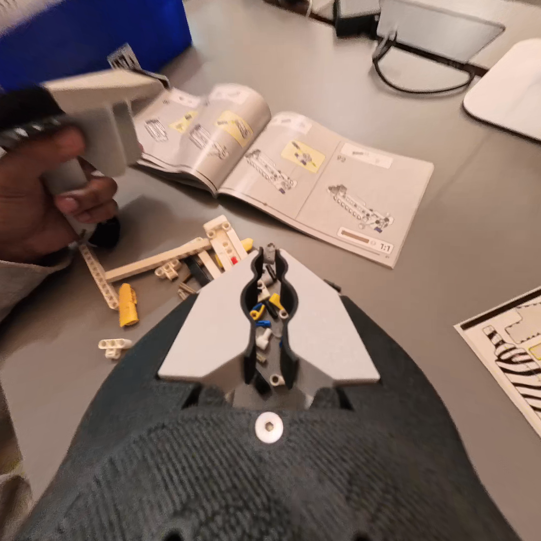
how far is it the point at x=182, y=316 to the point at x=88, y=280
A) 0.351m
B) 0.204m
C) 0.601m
B
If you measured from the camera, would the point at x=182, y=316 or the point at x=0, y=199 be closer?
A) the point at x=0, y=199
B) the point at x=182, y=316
B
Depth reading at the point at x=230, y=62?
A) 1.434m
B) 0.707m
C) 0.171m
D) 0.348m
D
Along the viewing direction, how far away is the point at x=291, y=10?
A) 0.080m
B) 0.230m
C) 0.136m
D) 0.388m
D
